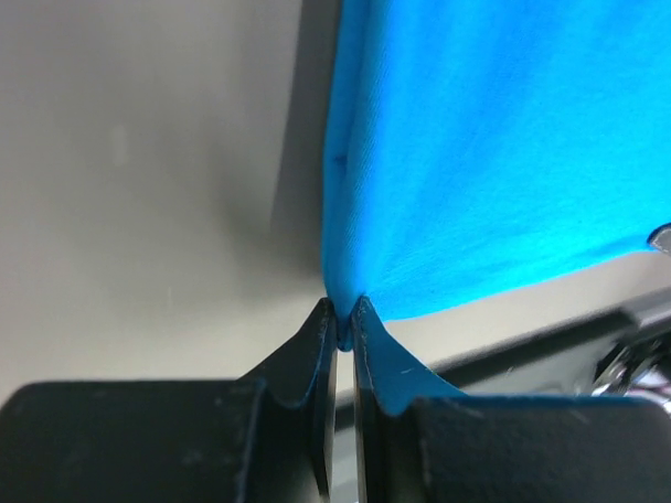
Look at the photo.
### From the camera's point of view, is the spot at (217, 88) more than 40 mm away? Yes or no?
yes

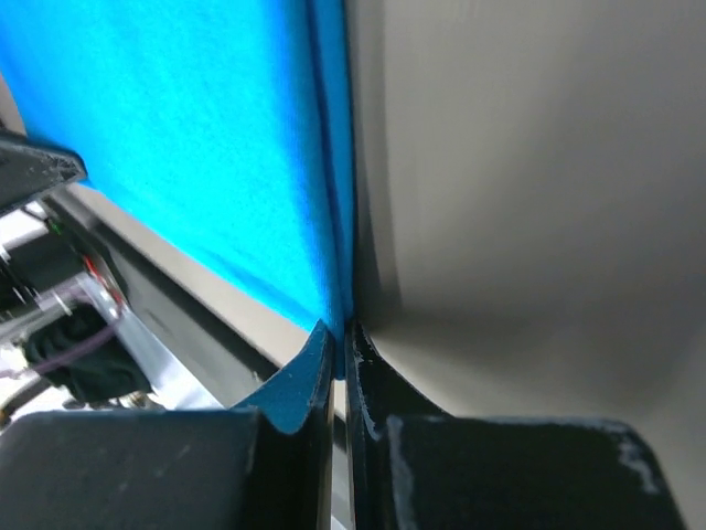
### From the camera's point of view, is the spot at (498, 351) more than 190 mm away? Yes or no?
no

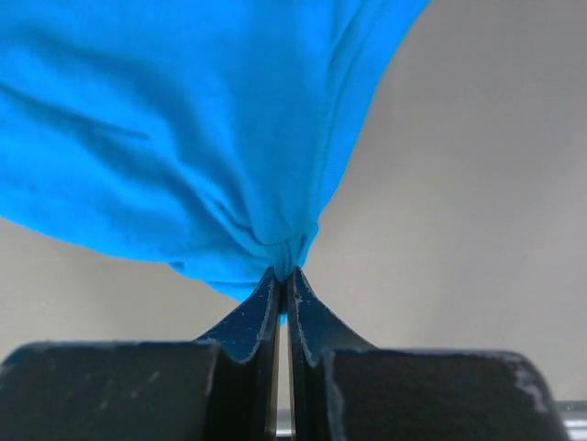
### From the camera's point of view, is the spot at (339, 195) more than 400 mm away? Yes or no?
no

